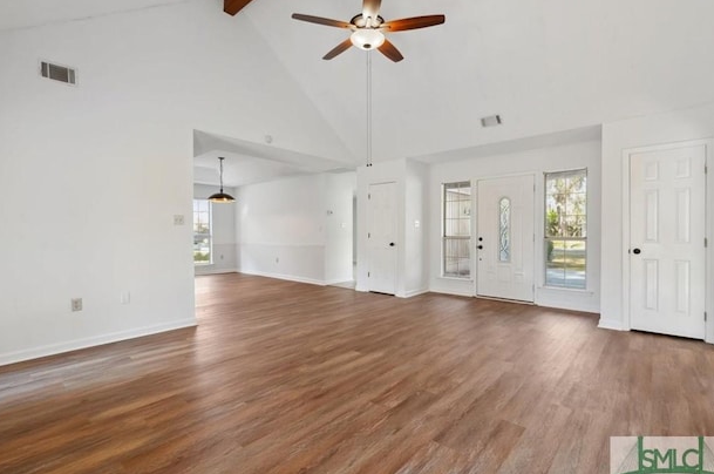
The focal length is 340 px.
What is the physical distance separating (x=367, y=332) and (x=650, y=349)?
3016 millimetres

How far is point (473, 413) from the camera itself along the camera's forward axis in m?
2.32

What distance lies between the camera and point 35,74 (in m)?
3.41

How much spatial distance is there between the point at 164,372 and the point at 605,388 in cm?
369

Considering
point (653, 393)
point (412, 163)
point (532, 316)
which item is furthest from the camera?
point (412, 163)

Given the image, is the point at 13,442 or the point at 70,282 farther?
the point at 70,282

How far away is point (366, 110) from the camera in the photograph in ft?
19.0

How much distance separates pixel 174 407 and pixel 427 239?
216 inches

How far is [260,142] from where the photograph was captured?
5.31 m

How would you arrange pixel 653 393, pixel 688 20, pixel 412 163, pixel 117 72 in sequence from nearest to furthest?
1. pixel 653 393
2. pixel 688 20
3. pixel 117 72
4. pixel 412 163

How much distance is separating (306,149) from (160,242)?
113 inches

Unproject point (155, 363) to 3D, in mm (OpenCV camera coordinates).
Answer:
(-1939, 1213, 3270)

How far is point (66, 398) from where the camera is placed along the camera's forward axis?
2594 mm

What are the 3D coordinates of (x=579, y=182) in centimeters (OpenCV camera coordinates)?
(348, -85, 536)

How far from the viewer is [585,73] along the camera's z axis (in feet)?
13.1

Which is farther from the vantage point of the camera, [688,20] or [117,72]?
[117,72]

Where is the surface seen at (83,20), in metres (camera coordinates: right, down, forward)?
(-2.94, -2.32, 3.66)

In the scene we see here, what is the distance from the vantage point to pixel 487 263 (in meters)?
6.27

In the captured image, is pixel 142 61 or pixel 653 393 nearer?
pixel 653 393

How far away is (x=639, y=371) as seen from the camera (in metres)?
3.03

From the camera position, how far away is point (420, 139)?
5.92 m

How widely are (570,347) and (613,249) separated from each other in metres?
1.64

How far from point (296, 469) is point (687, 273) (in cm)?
472
